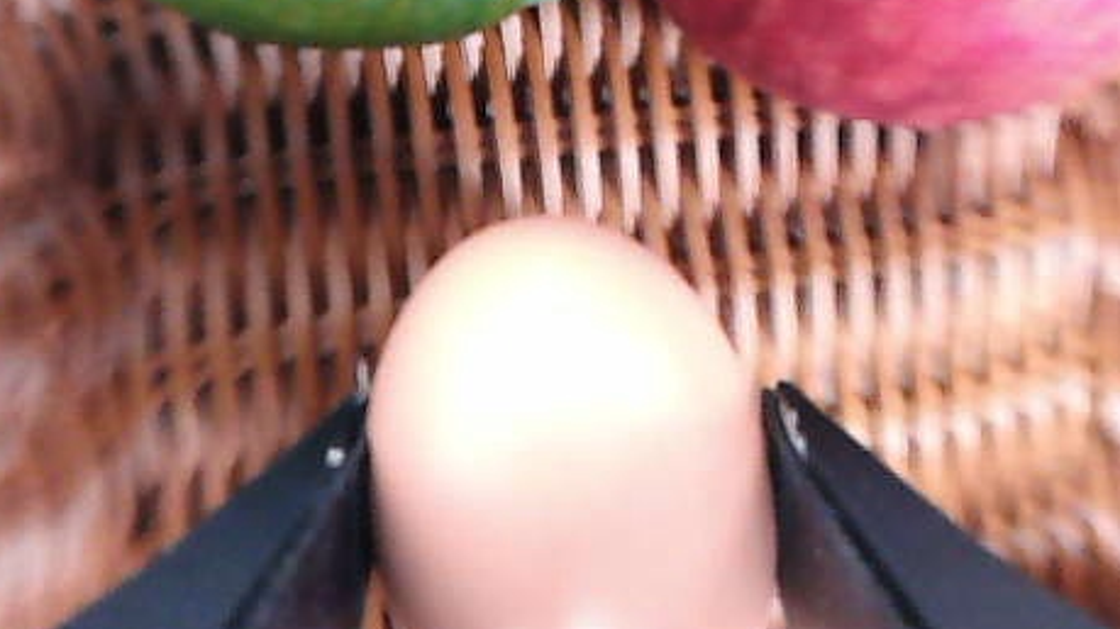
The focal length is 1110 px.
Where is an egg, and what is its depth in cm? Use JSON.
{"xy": [577, 510], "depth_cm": 10.2}
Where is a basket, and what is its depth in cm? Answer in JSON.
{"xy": [98, 242], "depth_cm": 13.9}
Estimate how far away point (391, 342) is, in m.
0.116
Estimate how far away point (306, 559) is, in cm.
9.2
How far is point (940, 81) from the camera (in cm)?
10.0
